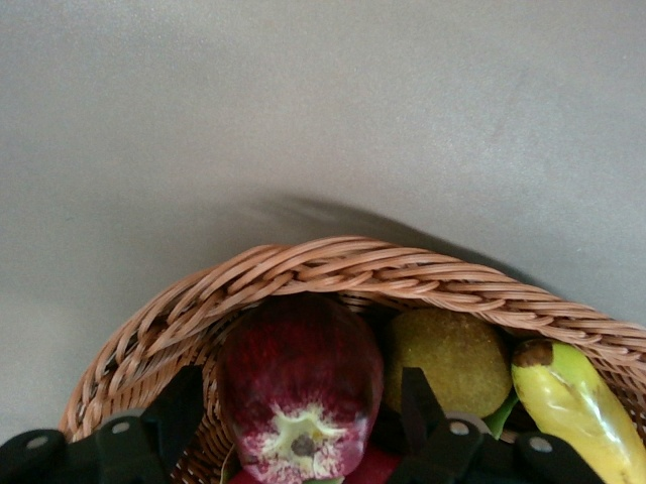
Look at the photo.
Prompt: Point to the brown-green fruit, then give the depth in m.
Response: (449, 353), 0.17 m

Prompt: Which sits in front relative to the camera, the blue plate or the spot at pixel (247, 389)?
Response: This image doesn't seem to have a blue plate in it.

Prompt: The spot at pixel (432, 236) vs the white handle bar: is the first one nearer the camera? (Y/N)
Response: I can't spot any white handle bar.

